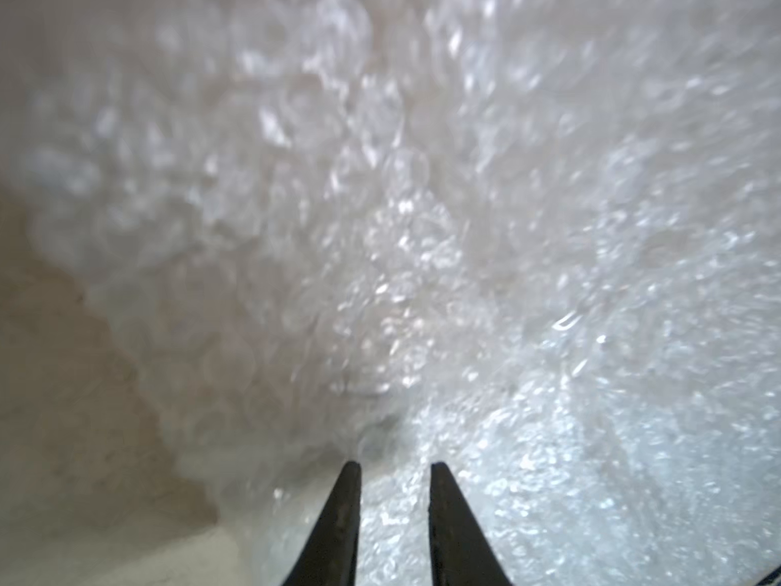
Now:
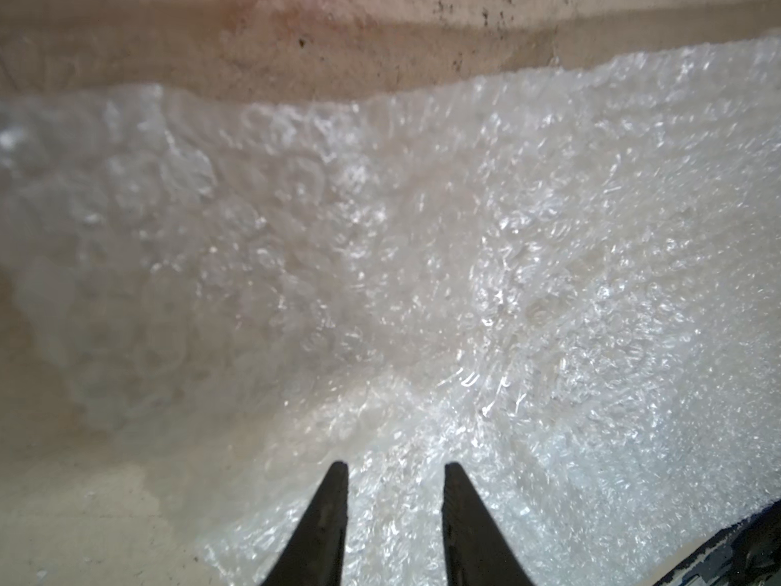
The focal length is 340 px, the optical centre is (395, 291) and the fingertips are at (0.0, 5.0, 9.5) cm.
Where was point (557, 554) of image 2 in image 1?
[634, 562]
